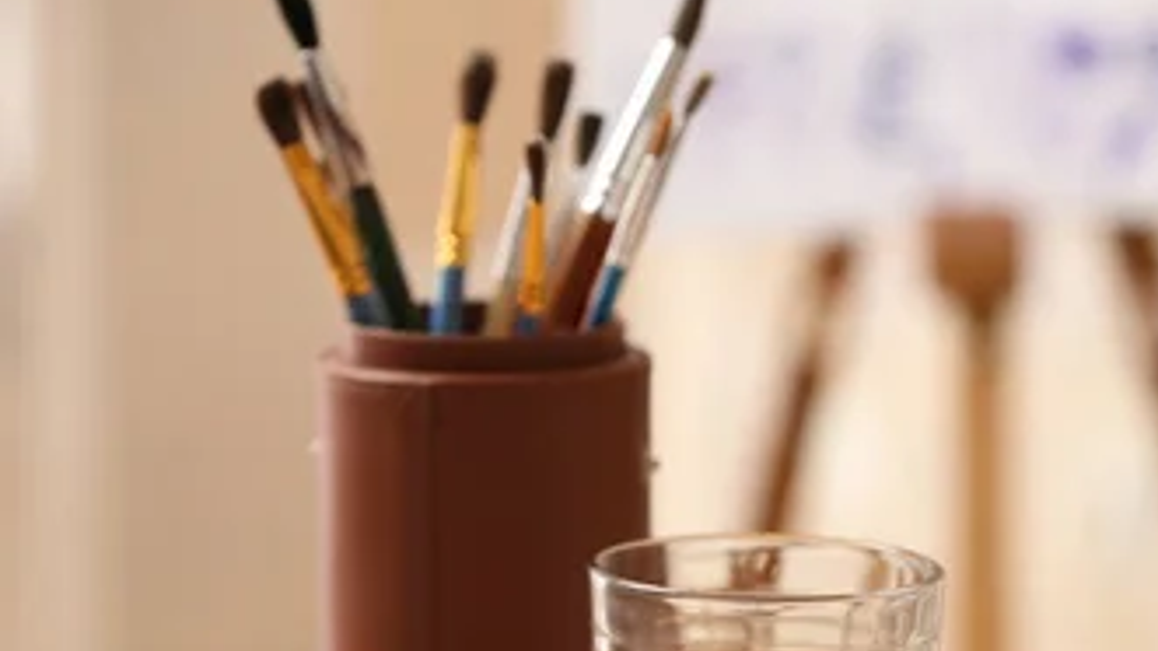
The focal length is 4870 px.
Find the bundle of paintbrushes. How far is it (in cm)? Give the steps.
Location: (540, 215)
Edge pixels: (299, 190), (662, 187)
Span in the image = sqrt((662 - 299)**2 + (190 - 187)**2) = 363 px
True span ~ 8.0 cm
Distance from the camera = focal length * true span / span in the image = 4870 * 8.0 / 363 = 107.3 cm
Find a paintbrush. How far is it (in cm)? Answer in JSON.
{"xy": [620, 162], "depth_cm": 106.0}
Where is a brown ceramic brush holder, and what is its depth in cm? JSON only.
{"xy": [474, 593], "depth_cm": 105.6}
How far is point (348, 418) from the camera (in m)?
1.066
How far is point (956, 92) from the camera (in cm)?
160.1
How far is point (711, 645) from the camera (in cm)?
95.9
